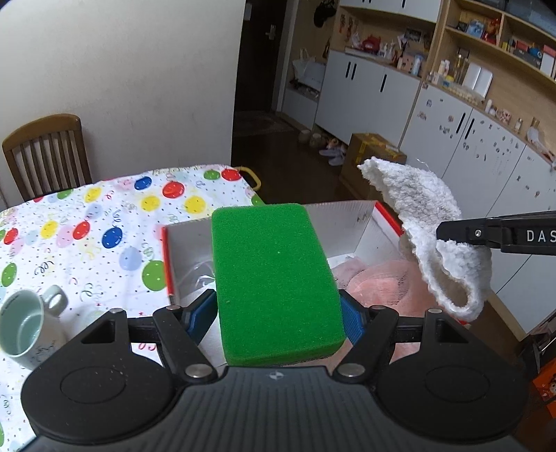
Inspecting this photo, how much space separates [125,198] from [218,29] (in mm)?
889

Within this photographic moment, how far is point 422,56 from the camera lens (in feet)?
4.23

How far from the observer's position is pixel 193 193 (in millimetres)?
449

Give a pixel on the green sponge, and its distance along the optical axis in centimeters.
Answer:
[275,282], 12.9 centimeters

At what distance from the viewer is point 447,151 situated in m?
1.31

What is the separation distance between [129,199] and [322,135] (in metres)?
2.23

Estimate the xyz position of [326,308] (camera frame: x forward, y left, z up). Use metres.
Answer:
(0.121, -0.025, -0.037)

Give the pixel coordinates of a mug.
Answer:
[24,327]

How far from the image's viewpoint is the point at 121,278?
305mm

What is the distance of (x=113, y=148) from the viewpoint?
3.115 feet

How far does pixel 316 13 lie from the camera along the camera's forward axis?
2000 millimetres

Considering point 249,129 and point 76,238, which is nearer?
point 76,238

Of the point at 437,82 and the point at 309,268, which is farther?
the point at 437,82

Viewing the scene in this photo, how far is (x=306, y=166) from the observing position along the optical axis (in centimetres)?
205.0

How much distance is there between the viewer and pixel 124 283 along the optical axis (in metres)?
0.30

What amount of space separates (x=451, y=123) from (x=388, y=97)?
1.703 feet

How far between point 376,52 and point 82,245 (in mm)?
2425

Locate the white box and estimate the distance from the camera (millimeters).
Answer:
(351, 223), 344 millimeters

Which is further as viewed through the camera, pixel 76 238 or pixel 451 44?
pixel 451 44

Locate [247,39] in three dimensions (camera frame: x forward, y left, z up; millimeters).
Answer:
(2123, 292, 1961)
